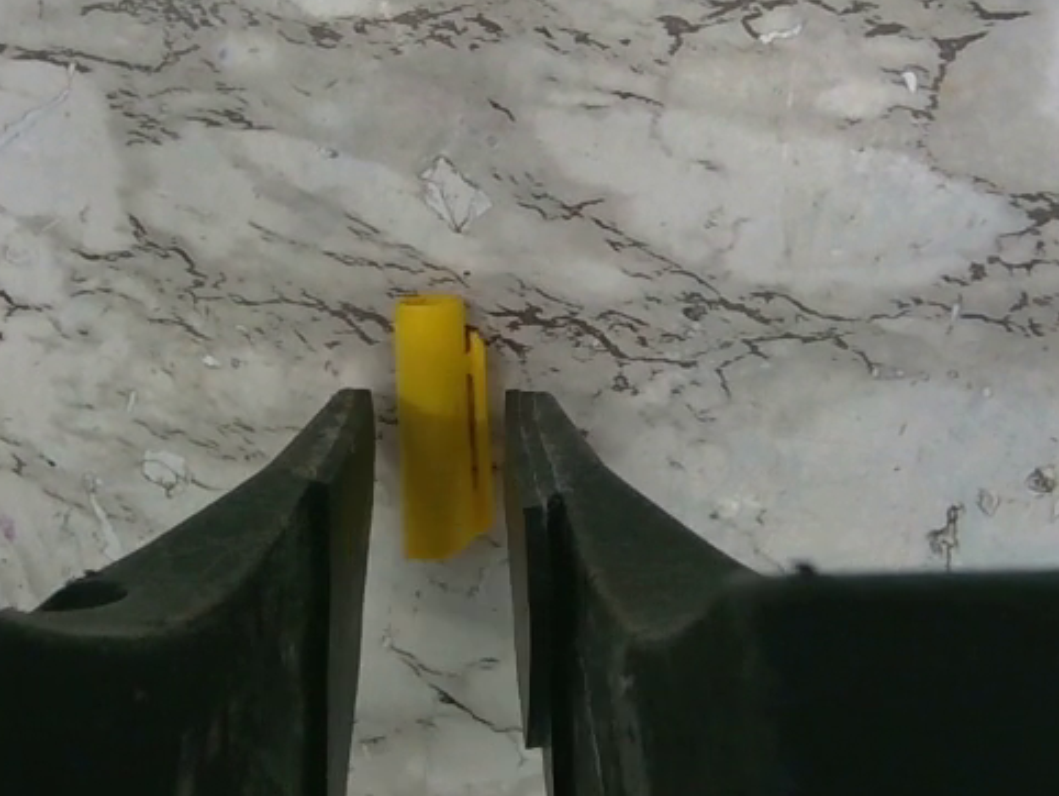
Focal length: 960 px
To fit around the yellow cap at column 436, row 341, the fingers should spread 1.4 centimeters.
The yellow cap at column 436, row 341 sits 14.9 centimeters from the camera.
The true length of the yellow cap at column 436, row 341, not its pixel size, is 4.3 centimeters.
